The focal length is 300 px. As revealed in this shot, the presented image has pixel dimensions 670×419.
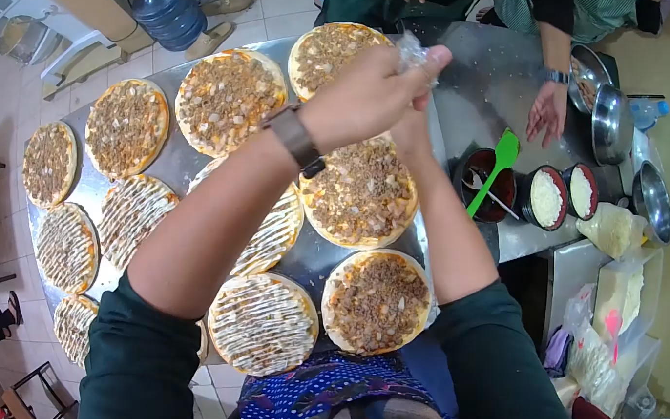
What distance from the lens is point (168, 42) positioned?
1.134 metres

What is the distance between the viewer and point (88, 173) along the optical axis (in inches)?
18.21

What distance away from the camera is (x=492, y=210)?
0.559 metres

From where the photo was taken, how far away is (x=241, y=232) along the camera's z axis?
0.658ft

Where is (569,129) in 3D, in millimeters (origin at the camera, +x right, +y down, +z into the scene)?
(680, -244, 642)

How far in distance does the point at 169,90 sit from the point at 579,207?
94.3 centimetres

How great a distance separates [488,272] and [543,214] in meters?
0.374

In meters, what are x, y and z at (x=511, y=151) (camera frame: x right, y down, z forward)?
(0.355, -0.122, 0.517)

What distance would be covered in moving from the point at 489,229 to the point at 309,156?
1.699ft

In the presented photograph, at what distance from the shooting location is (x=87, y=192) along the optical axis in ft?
1.522

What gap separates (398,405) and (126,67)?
1.769 m

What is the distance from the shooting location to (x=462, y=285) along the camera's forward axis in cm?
32.0

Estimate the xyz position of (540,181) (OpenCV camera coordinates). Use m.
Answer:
(0.462, -0.073, 0.553)

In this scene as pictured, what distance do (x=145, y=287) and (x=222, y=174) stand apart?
3.99 inches

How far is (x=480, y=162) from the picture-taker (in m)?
0.580

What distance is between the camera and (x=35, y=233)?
1.419ft

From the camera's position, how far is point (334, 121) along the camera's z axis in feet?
0.619

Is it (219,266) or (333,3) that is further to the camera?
(333,3)

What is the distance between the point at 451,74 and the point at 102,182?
0.777 m
